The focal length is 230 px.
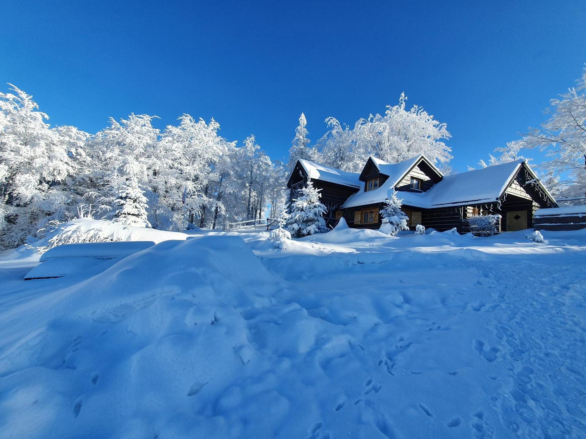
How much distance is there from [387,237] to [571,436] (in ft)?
35.2

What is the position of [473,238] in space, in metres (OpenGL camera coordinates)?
(9.48, -0.98, -11.97)

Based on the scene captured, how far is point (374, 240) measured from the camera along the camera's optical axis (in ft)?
37.9

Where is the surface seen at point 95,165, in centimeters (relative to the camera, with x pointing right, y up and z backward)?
(-1880, 516, -2162)

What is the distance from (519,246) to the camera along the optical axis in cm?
842

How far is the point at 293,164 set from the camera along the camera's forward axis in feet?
96.0

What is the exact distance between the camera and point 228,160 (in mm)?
27891

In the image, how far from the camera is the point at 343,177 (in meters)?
21.6

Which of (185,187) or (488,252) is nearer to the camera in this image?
(488,252)

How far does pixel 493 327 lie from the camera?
10.1 feet

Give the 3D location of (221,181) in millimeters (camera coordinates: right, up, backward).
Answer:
(-9138, 4860, -29156)

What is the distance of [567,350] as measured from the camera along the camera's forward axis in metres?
2.54

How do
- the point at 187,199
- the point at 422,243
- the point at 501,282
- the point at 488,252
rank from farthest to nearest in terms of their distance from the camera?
1. the point at 187,199
2. the point at 422,243
3. the point at 488,252
4. the point at 501,282

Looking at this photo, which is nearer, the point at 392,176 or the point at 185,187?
the point at 392,176

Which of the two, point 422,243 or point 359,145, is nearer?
point 422,243

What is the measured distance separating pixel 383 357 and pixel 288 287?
2221 millimetres

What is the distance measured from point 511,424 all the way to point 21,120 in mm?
28979

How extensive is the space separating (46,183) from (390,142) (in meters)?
32.7

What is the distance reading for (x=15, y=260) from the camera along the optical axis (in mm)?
6730

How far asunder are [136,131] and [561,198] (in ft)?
119

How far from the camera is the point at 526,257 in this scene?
6.74m

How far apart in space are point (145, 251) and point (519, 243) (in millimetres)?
13232

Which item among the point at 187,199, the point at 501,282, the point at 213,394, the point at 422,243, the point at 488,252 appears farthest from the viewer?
the point at 187,199
